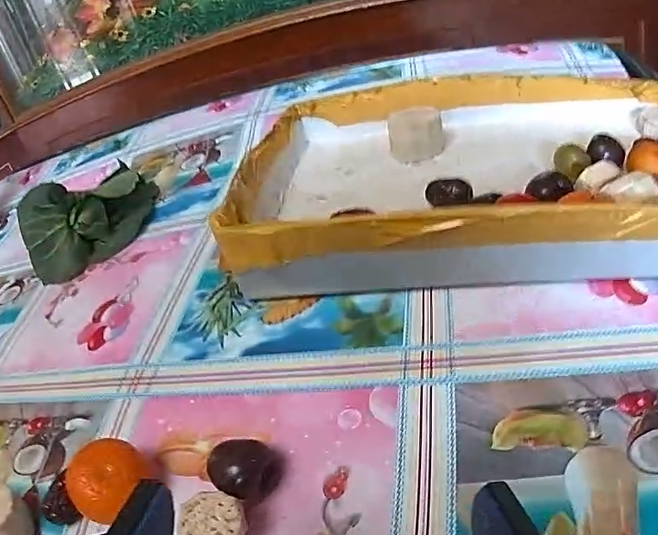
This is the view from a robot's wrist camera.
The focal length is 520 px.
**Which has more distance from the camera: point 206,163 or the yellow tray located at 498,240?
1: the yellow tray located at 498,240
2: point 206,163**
2

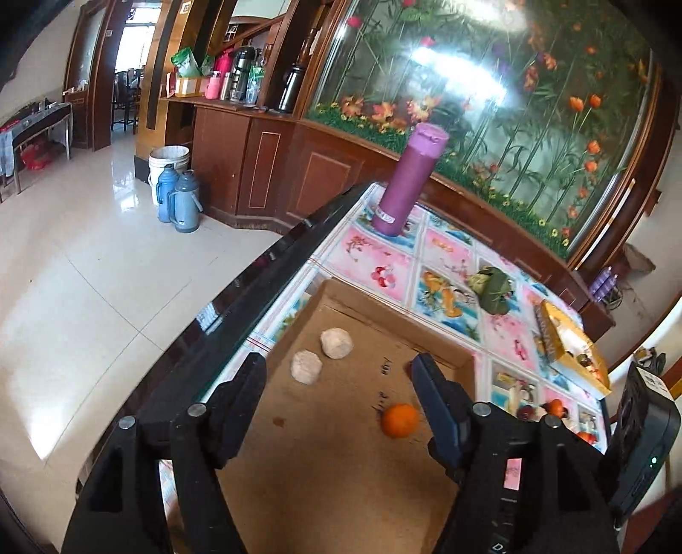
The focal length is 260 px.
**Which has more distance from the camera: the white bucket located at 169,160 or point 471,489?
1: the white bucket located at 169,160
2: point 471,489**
1

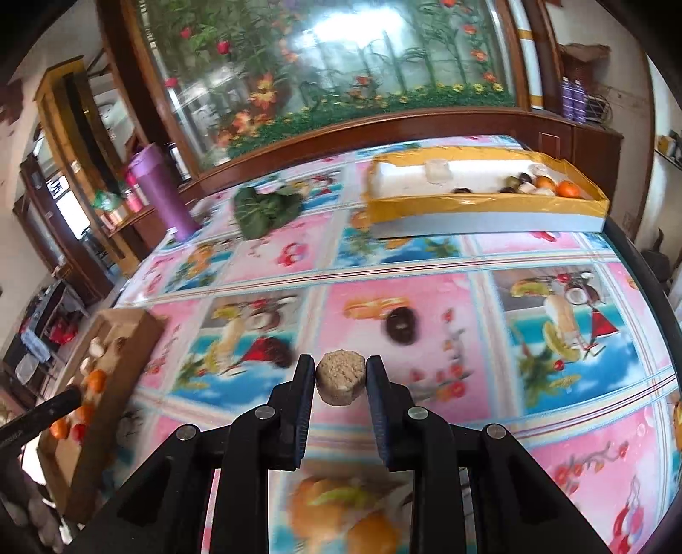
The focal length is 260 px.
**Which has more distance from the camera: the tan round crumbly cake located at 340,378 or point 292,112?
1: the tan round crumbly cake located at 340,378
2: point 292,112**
2

